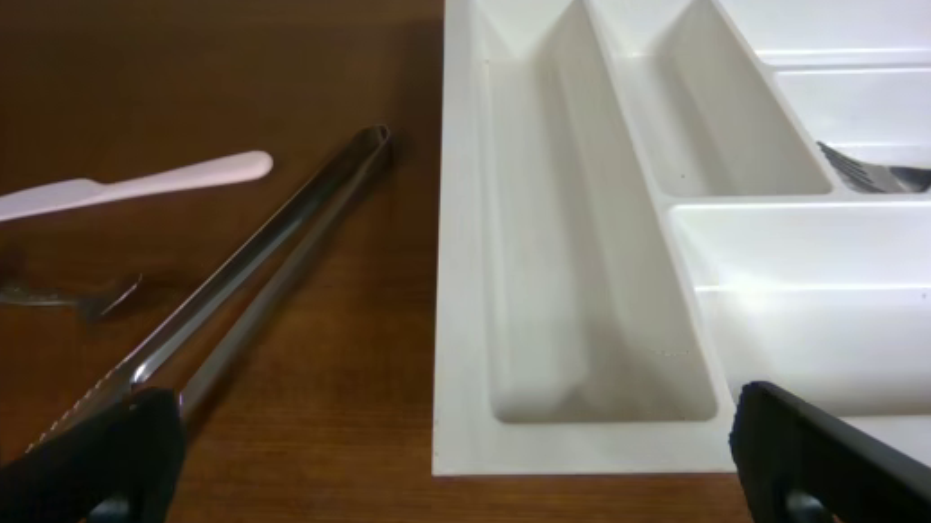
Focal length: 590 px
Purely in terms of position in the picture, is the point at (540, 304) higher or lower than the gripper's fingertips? higher
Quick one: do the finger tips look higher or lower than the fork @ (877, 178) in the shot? lower
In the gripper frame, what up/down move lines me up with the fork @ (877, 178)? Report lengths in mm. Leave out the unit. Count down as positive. 55
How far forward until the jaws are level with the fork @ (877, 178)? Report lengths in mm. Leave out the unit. 229
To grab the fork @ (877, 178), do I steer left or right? right
